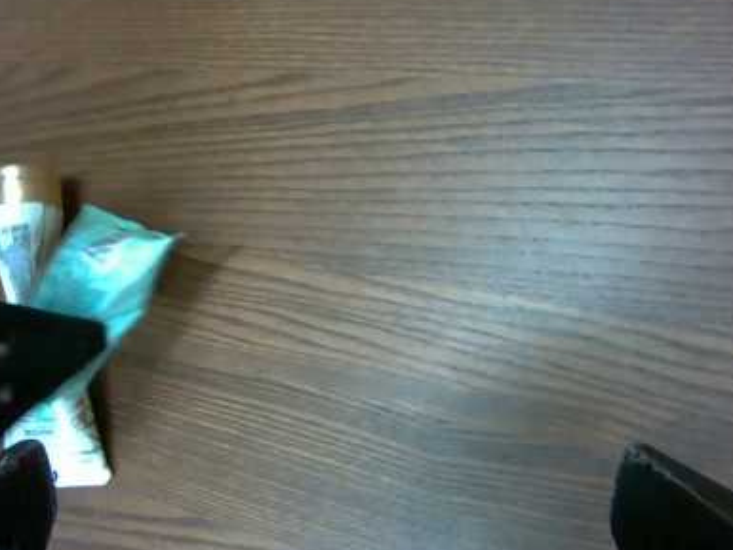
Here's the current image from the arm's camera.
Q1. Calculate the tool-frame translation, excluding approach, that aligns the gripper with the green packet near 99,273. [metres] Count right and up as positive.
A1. [-0.13, -0.09]

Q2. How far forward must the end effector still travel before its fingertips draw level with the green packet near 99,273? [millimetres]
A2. 246

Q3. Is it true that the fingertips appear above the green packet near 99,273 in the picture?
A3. no

